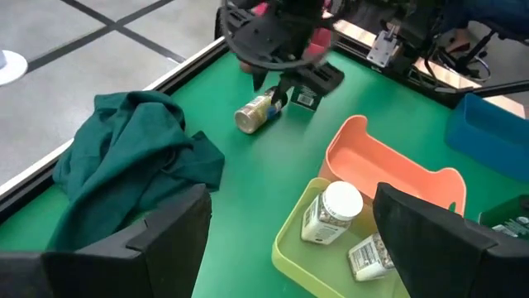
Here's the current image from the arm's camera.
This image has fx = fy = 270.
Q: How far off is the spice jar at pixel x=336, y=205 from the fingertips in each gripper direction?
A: Roughly 7.0 centimetres right, 10.9 centimetres down and 17.3 centimetres forward.
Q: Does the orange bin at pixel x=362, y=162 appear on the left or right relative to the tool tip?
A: The orange bin? right.
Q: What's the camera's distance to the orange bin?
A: I'd say 49.6 centimetres.
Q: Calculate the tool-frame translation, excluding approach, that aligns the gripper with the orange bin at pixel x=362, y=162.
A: The in-plane displacement from the gripper axis to the orange bin at pixel x=362, y=162 amounts to 16.6 centimetres right and 13.3 centimetres down.
